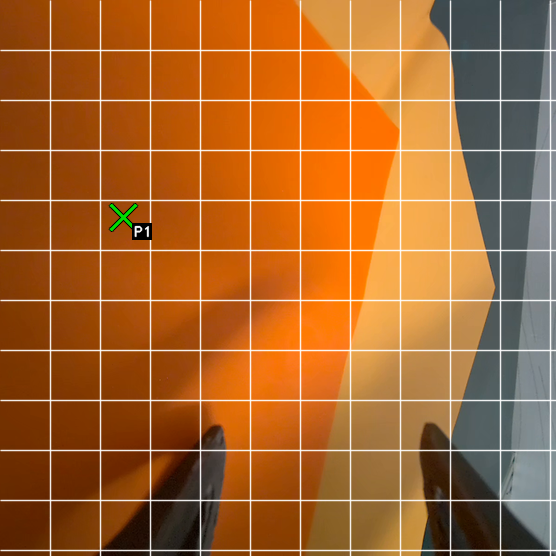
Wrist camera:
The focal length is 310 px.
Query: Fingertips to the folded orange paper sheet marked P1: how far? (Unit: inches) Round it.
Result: about 3 inches
